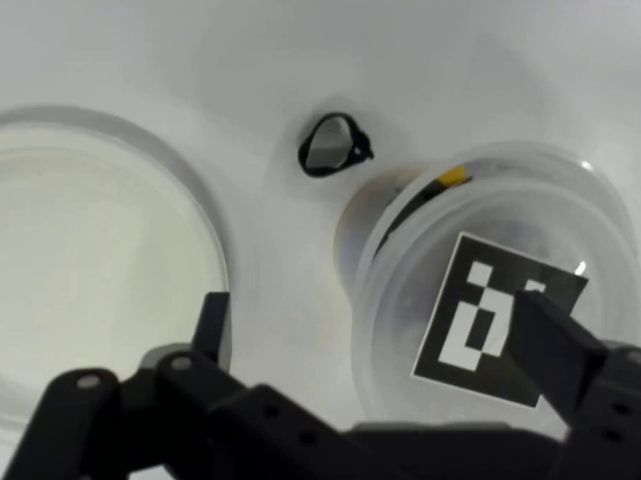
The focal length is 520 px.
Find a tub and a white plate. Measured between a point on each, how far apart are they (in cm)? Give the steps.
Tub: at (355, 230), depth ≈ 26.0 cm
White plate: at (43, 266), depth ≈ 23.0 cm
Offset across the image ≈ 14.3 cm
Depth offset = 26.0 - 23.0 = 3.0 cm
Total distance = sqrt(offset across the image^2 + depth offset^2) = sqrt(14.3^2 + 3.0^2) = 14.6 cm
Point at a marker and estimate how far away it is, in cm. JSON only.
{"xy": [473, 323], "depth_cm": 19.6}
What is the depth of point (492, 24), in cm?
24.7
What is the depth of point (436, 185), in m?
0.197
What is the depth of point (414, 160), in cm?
25.7
